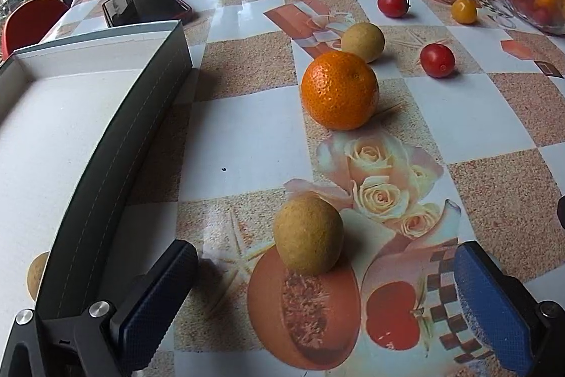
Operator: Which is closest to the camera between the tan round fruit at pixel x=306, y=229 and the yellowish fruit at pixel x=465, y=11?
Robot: tan round fruit
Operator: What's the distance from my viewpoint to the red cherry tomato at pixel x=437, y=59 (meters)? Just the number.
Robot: 0.171
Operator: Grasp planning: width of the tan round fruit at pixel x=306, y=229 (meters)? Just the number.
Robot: 0.023
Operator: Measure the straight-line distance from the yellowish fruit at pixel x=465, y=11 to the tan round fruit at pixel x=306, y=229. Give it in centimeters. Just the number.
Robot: 22.8
